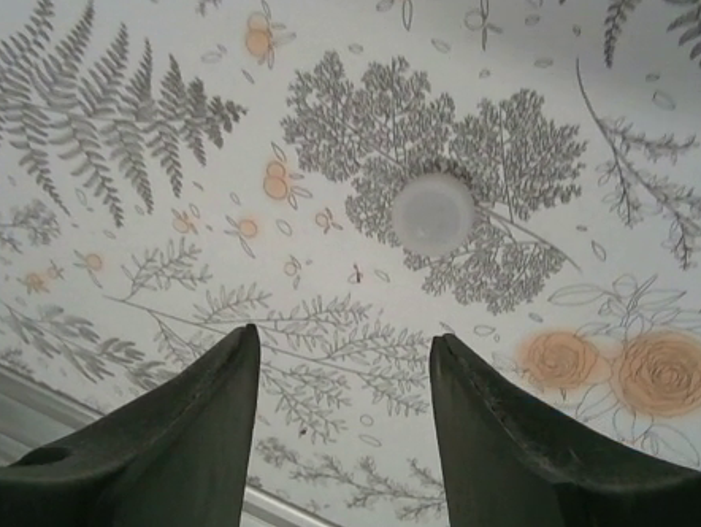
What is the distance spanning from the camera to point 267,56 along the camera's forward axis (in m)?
0.253

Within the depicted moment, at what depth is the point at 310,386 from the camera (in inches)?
11.88

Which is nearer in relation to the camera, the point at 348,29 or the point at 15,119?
the point at 348,29

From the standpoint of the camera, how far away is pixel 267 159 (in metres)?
0.268

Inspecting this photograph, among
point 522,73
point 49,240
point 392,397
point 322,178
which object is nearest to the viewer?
point 522,73

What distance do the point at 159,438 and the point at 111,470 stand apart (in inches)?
0.66

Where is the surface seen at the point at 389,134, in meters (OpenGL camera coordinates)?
(0.016, 0.052, -0.250)

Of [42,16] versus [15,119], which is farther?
[15,119]

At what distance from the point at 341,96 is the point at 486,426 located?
18.6 centimetres

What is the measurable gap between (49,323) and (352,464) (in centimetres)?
17.8

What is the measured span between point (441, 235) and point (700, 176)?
0.318ft

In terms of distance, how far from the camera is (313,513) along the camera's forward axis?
12.97 inches

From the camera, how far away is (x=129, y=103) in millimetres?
277

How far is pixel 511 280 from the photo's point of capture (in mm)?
256

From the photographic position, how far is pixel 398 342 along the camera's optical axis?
0.280m

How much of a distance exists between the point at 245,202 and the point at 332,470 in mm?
142

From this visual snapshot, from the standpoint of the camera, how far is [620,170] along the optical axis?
0.231m

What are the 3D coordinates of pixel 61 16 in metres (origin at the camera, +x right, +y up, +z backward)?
(-0.128, 0.109, -0.272)

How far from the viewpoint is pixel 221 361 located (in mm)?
118

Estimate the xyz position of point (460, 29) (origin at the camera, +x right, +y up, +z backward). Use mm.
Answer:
(41, 87, -230)

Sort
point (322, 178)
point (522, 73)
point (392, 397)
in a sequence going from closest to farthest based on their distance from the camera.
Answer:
point (522, 73) → point (322, 178) → point (392, 397)

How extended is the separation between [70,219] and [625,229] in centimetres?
25.4

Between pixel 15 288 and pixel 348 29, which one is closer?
pixel 348 29
